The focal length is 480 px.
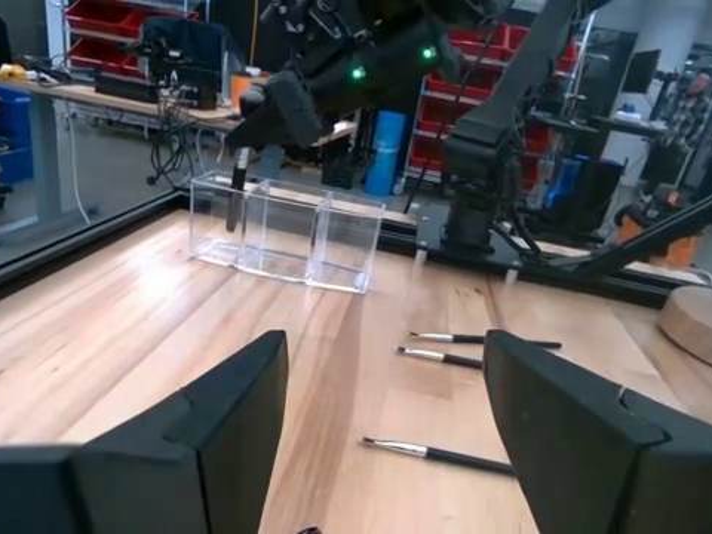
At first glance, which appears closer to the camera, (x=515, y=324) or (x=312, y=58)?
(x=312, y=58)

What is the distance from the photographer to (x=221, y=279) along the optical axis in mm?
444

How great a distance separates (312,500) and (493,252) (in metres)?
0.406

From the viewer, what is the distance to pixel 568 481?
7.4 centimetres

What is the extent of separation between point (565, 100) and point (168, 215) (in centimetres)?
369.7

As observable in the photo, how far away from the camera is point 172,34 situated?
2370mm

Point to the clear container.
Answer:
(288, 238)

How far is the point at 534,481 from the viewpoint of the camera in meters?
0.085

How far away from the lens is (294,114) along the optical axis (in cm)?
36.1

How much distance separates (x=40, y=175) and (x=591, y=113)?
3.622 m

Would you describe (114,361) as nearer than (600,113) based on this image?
Yes

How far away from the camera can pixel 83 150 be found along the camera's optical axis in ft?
11.899

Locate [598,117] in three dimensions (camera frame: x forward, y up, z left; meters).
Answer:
(3.461, 1.066, -1.732)

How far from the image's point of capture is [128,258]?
0.450 metres

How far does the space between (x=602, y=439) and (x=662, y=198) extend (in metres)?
3.918

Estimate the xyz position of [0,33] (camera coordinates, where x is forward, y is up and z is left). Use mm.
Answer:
(1947, 970, 1475)

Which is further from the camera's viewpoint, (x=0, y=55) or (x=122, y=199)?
(x=122, y=199)

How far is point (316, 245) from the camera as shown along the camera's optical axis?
455 millimetres
